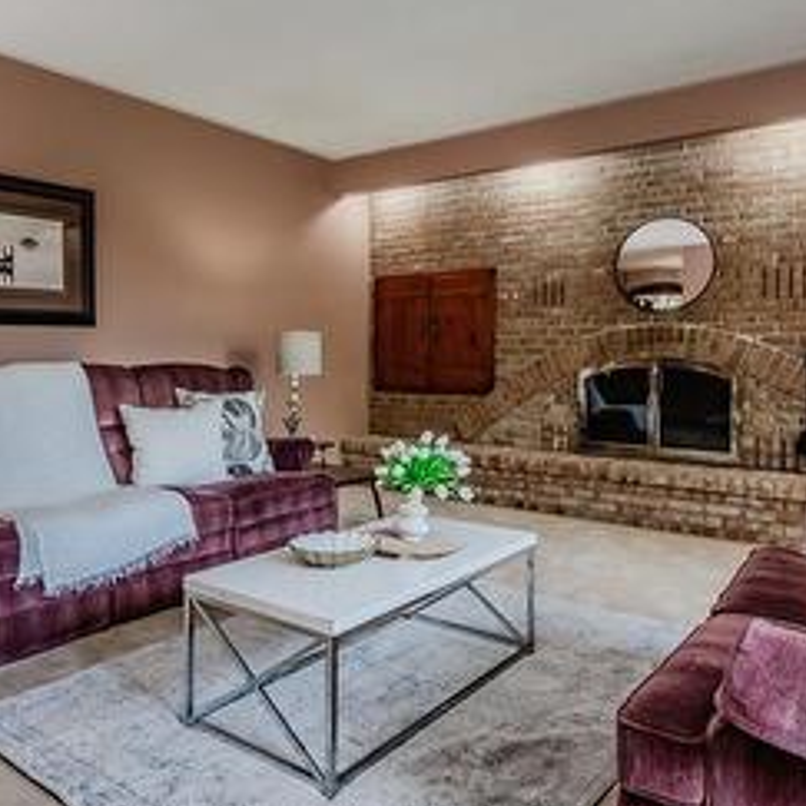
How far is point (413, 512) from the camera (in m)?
2.656
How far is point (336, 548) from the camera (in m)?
2.398
